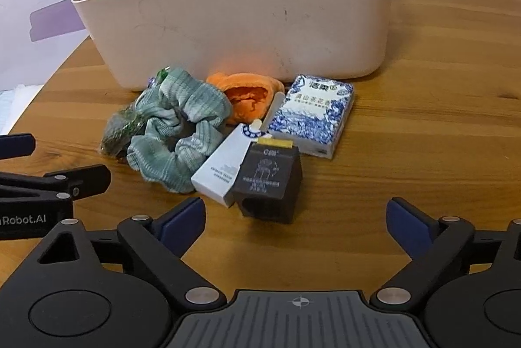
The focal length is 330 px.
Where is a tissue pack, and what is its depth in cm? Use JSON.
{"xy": [312, 115], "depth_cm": 23.5}
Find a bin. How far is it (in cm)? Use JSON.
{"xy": [237, 12], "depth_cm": 22.7}
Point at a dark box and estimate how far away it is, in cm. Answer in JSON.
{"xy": [267, 182], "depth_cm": 18.7}
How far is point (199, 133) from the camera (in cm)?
22.6
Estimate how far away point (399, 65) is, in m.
0.30
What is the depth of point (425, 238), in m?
0.10
